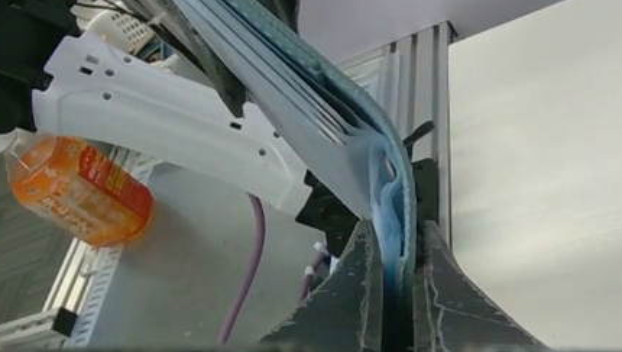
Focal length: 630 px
The spot at <36, 7> is at a depth of 45 centimetres.
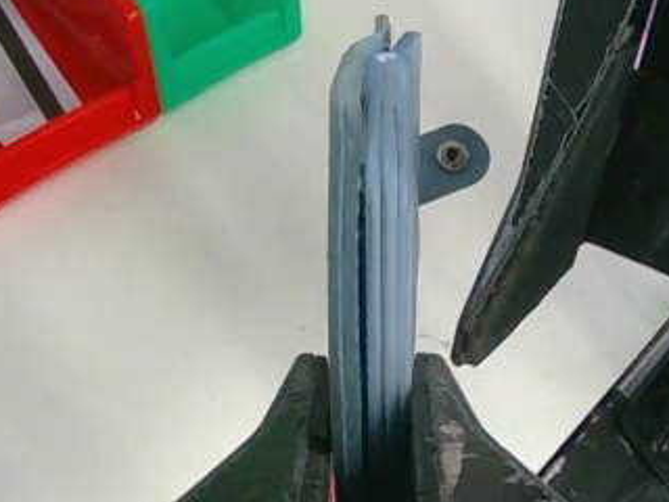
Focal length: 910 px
The spot at <665, 314> is at a depth of 70 centimetres.
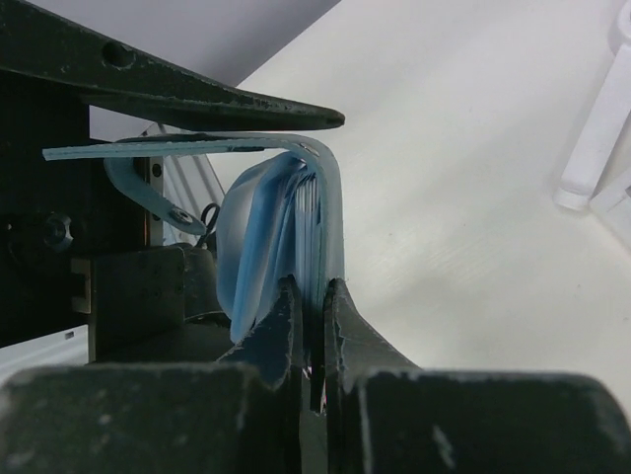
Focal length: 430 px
The spot at <313, 188> is at a depth of 12 centimetres.
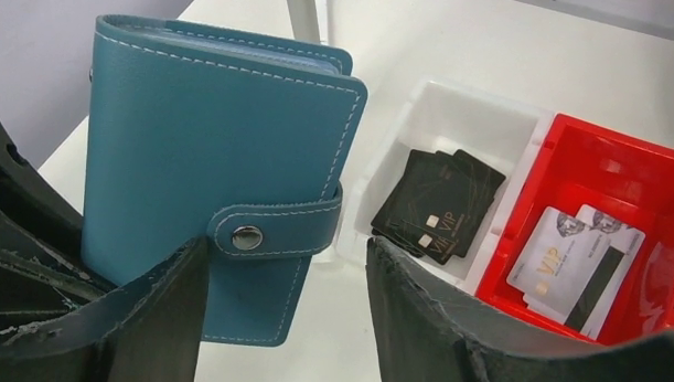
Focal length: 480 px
The spot at <473, 239> is at a depth of 45 centimetres.
